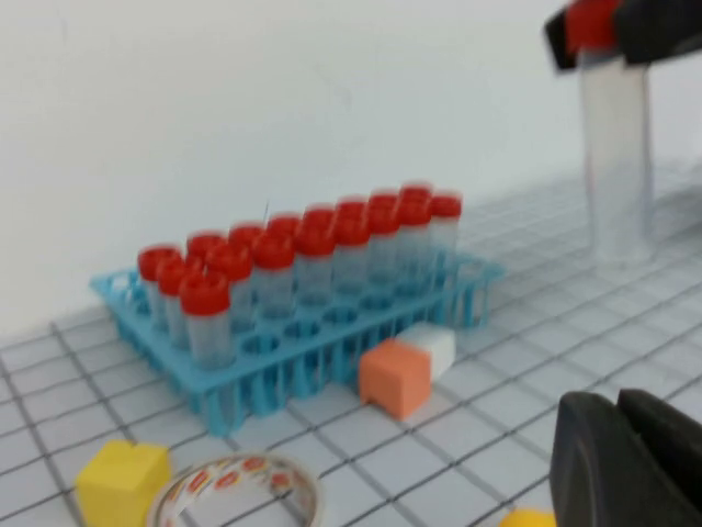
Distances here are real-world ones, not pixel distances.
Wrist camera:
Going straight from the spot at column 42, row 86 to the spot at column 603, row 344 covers four hundred eighty-nine millimetres.
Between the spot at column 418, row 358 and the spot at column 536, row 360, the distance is one hundred fifteen millimetres.
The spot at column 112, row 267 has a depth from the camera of six hundred eighteen millimetres.
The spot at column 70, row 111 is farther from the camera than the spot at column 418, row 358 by one hundred eight millimetres.
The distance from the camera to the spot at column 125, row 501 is three hundred forty-three millimetres.
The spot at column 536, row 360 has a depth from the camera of five hundred eight millimetres.
